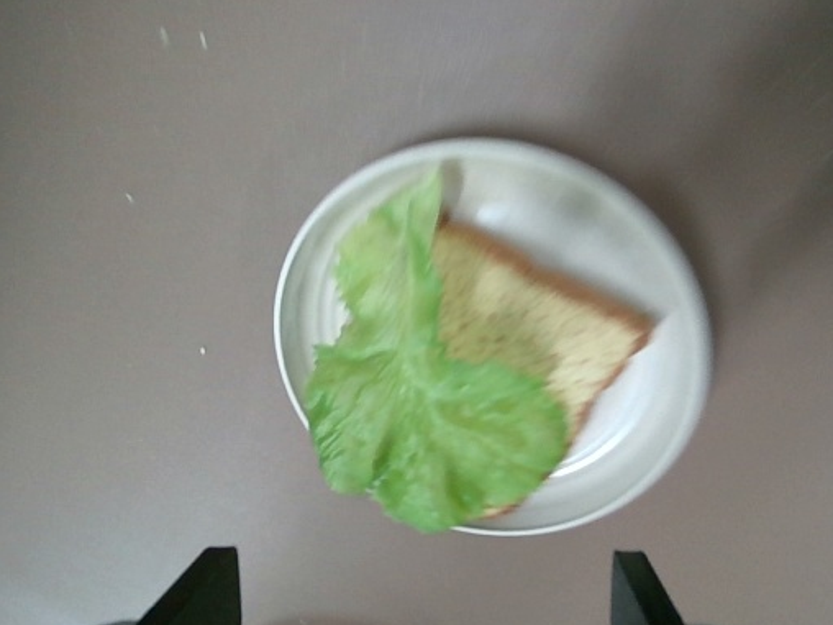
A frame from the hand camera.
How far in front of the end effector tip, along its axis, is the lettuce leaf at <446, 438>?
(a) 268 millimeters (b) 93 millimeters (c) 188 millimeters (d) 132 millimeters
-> (d)
